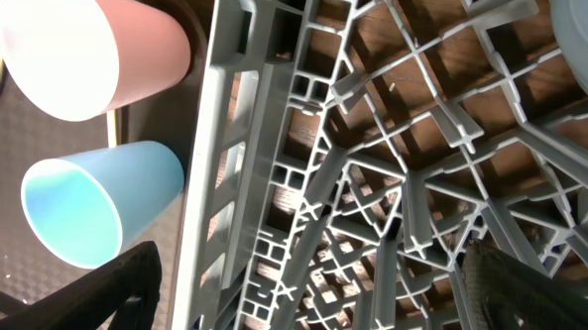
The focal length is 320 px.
**Question:** In the gripper's camera frame: up or down to point at the pale pink cup?
**Answer:** Up

**Question:** Tell me whether the pale pink cup is left or right of the end effector.
**Answer:** Left

**Question:** Going 4.9 cm along the direction the fingers point: short of the pale pink cup still?
**Answer:** Yes

